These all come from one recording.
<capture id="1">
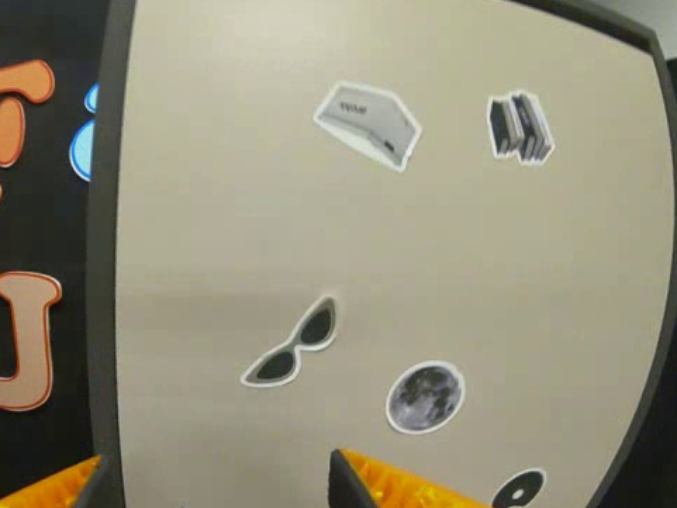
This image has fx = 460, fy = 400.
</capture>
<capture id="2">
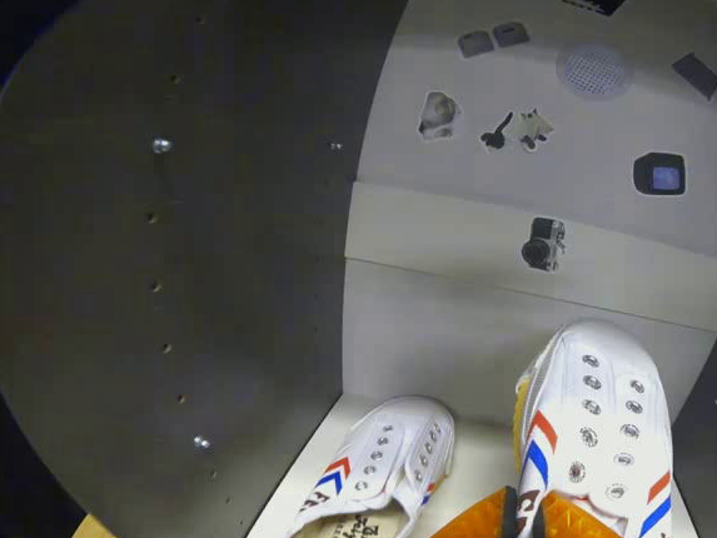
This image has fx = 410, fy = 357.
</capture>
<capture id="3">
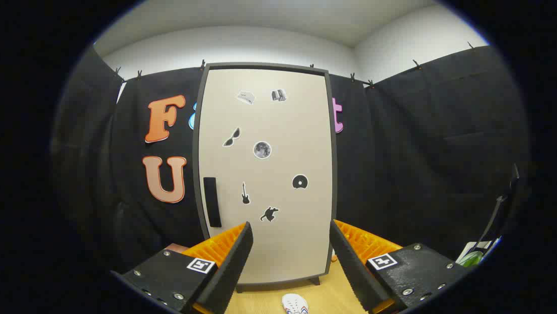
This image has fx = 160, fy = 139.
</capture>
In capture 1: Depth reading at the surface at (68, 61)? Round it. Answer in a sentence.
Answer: I'd estimate 0.55m.
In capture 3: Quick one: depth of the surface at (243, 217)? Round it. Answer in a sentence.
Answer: It's roughly 0.38m from the lens.
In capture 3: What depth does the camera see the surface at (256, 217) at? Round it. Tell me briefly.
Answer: About 0.38m from the camera.
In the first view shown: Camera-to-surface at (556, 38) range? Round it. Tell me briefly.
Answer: About 0.25m from the camera.
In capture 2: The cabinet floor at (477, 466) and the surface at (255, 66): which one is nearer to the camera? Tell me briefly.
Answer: Going with the surface at (255, 66).
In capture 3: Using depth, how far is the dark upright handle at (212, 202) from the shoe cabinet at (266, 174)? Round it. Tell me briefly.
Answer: ~0.15m
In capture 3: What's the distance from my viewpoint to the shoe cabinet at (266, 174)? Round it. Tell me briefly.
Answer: About 0.39m from the camera.
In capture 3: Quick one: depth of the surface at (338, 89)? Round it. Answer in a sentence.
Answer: The camera is 1.10m from the surface at (338, 89).
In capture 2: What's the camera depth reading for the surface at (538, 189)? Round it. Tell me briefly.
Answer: Depth: 0.29m.
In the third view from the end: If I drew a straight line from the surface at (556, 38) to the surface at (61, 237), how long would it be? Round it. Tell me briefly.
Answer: About 0.64m apart.
